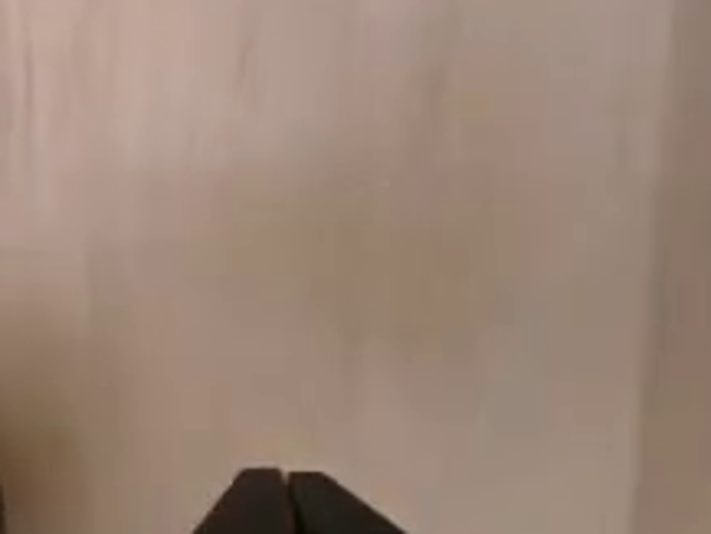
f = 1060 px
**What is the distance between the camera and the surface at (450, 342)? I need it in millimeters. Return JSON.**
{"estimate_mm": 183}

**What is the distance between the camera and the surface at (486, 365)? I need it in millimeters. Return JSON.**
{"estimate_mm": 183}

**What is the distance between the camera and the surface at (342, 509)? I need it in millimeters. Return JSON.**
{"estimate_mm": 94}

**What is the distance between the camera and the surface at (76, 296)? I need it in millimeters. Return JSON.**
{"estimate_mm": 184}

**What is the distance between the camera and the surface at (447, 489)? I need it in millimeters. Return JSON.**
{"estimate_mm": 187}

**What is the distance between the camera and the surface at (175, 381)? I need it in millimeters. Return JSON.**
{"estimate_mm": 186}

